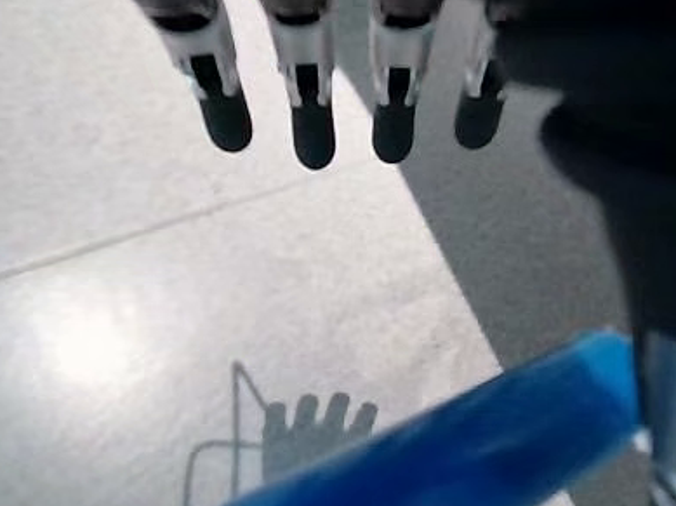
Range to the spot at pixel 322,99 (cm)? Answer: 16.9
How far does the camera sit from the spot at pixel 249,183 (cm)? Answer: 51.6
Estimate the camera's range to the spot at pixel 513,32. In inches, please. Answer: 2.8
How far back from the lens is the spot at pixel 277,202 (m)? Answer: 0.515
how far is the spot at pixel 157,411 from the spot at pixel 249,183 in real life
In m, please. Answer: 0.217
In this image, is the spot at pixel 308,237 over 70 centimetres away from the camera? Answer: No
